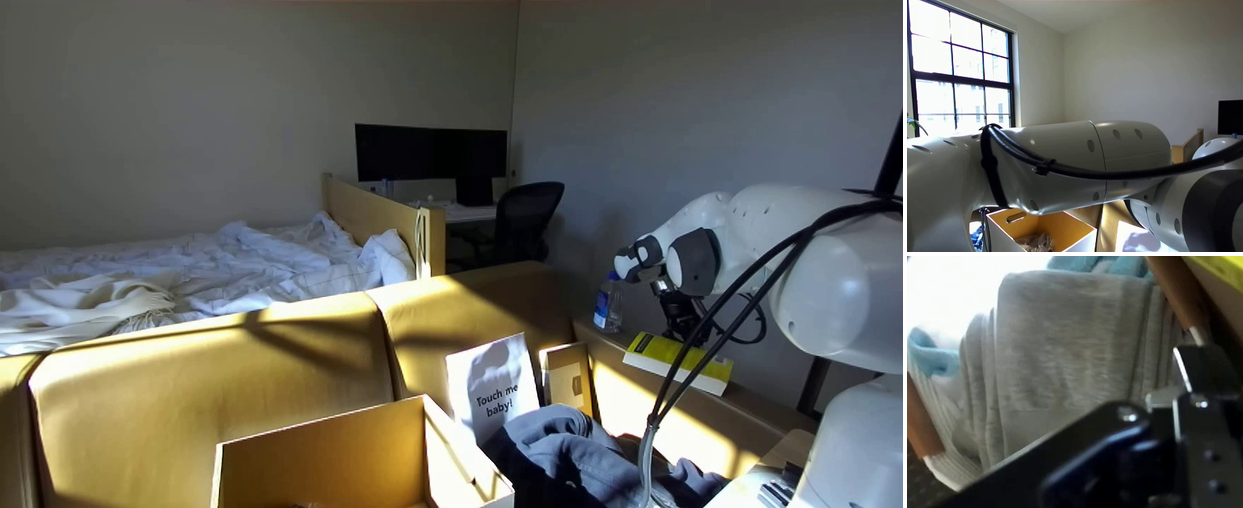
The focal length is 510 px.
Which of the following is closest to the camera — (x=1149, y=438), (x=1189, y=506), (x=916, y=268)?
(x=1189, y=506)

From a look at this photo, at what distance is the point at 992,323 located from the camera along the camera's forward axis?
0.604 m

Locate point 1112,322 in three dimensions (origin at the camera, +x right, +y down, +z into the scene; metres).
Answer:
(0.042, -0.064, 0.552)

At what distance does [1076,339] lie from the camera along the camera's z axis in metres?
0.561

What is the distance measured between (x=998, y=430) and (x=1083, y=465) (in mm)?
488

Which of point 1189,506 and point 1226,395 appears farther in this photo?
point 1226,395

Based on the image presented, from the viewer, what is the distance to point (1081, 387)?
1.810 ft

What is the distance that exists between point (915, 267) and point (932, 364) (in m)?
0.126

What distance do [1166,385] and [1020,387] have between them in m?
0.159

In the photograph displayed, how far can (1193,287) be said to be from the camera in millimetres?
516

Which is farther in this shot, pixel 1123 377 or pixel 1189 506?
pixel 1123 377

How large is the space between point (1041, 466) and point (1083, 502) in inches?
0.63

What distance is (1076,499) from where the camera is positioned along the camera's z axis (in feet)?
0.353

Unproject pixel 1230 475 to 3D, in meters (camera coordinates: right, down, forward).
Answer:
(0.028, 0.017, 0.093)

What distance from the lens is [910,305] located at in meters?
0.659

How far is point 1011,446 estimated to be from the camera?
0.575m

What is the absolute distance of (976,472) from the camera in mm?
613

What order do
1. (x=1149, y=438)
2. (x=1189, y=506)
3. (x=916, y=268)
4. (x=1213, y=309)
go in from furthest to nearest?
(x=916, y=268), (x=1213, y=309), (x=1149, y=438), (x=1189, y=506)

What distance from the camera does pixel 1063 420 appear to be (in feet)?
1.821

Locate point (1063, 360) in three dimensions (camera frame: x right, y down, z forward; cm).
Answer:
(-1.2, -2.4, 56.1)

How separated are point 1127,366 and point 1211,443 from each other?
437mm

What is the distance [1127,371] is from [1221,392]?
40.4 cm
